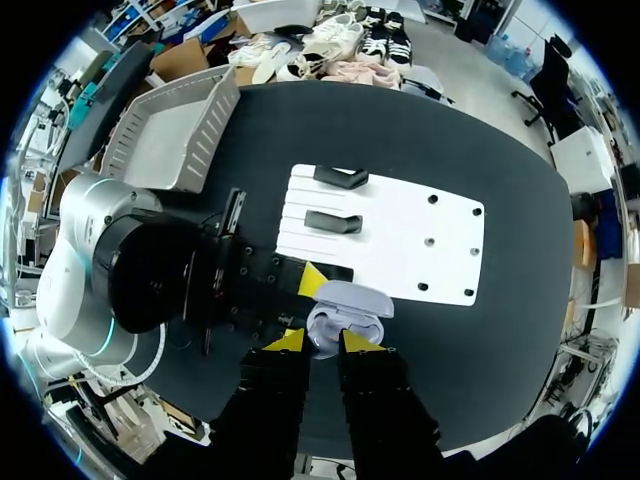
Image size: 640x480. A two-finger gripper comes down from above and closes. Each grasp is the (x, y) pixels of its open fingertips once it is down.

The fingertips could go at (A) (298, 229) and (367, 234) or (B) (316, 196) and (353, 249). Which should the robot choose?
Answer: A

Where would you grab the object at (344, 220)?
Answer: [[332, 244], [335, 206]]

